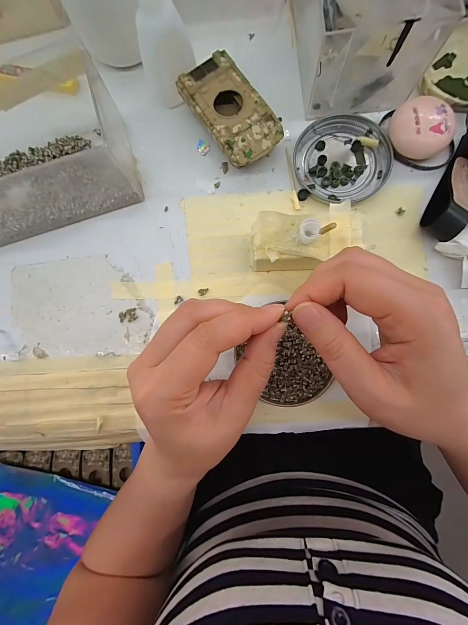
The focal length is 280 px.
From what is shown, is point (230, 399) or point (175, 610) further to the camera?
point (175, 610)

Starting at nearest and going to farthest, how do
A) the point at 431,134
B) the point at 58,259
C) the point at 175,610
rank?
the point at 175,610 < the point at 431,134 < the point at 58,259

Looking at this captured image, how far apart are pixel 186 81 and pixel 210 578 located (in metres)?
0.377

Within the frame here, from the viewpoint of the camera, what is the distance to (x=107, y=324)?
241mm

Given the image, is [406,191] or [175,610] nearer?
[175,610]

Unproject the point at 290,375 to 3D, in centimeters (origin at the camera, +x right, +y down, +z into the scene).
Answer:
(4.4, 4.9, 21.8)

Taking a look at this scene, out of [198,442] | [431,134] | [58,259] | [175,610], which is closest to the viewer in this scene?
[198,442]

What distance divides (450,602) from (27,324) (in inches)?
14.14

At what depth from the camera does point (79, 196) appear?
0.807ft

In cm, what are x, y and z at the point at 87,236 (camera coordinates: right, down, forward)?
(-13.4, -6.9, 25.5)

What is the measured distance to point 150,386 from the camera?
0.136 meters

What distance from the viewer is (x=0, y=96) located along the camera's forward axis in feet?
0.699

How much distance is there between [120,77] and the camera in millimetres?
269

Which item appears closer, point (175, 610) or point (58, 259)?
point (175, 610)

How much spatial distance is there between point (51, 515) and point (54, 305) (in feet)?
1.548

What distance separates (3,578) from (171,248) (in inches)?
26.43

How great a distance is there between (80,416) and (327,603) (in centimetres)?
21.0

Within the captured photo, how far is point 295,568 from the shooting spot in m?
0.189

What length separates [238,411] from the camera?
0.506 feet

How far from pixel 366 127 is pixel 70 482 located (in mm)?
645

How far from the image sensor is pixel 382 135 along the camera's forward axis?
0.236 m

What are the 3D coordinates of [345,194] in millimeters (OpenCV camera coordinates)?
(95, -101, 239)

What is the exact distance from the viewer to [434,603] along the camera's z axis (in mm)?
163
